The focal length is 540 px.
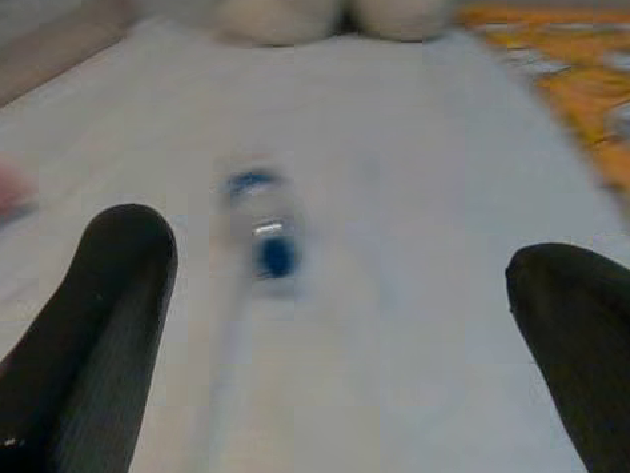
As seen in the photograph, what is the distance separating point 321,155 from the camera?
2.020ft

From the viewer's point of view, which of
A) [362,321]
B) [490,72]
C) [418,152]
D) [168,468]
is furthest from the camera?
[490,72]

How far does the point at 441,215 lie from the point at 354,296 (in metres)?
0.146

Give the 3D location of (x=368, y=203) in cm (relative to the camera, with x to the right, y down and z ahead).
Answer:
(5.0, -3.1, 52.4)

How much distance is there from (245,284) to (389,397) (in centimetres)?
14.1

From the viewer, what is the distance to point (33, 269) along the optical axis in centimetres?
42.9

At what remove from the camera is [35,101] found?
0.777 meters

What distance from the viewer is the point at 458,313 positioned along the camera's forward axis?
1.285ft

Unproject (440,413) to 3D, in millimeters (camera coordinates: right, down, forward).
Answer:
(72, 103, 321)

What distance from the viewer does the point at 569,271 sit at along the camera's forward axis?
3.51 inches

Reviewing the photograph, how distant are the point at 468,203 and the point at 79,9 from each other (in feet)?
2.832

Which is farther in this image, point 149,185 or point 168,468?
point 149,185

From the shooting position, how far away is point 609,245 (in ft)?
1.505

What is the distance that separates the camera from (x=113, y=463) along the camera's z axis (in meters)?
0.073

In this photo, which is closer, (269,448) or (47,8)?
(269,448)

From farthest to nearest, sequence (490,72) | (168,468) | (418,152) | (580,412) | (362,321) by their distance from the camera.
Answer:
(490,72) > (418,152) > (362,321) > (168,468) > (580,412)

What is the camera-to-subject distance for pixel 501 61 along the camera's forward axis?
916mm

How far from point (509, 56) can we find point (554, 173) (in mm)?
450

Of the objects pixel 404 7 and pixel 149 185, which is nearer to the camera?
pixel 149 185

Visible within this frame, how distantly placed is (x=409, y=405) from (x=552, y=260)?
0.821ft

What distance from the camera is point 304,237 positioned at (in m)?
0.469

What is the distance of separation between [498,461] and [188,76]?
2.463 feet

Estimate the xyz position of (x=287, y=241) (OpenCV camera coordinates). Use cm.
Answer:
(-2.1, 0.4, 39.2)
